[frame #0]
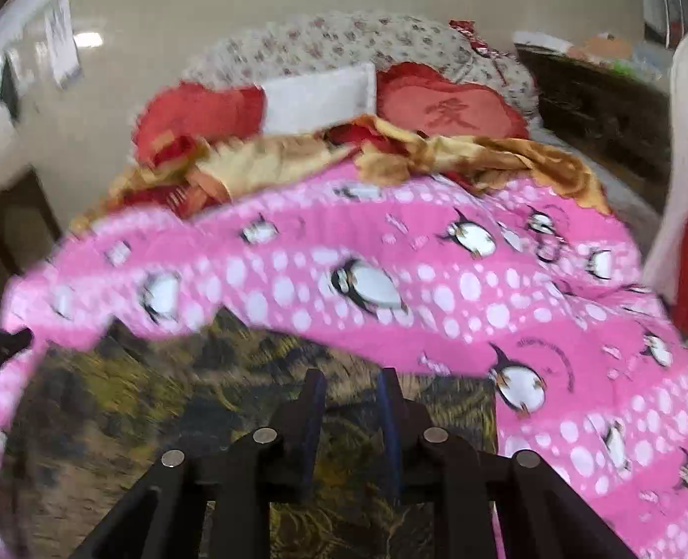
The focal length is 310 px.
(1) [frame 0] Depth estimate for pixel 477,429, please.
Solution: It's about 5.6 inches away.
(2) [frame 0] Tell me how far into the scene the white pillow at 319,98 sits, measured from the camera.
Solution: Roughly 25.7 inches.
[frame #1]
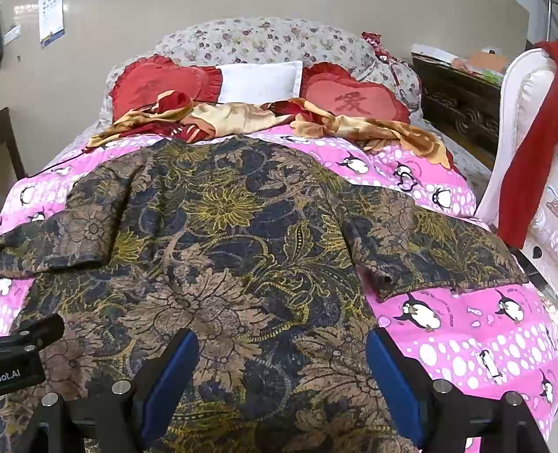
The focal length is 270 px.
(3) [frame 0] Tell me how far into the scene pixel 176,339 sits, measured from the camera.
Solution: Around 8.5 inches.
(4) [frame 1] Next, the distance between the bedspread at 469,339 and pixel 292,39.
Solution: roughly 42.3 inches
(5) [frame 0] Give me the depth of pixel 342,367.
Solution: The depth is 7.1 inches.
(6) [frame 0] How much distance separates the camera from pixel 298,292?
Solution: 8.5 inches.
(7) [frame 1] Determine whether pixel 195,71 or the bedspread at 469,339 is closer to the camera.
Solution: The bedspread at 469,339 is the nearer one.
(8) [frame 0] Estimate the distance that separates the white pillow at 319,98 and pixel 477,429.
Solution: It's about 29.4 inches.
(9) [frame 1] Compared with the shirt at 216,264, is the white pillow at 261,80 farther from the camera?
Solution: Yes
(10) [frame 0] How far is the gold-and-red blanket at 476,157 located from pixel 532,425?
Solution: Just about 14.2 inches.
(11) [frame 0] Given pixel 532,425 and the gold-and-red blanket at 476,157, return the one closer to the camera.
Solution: Pixel 532,425 is in front.
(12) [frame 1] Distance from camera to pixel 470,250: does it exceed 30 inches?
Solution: No
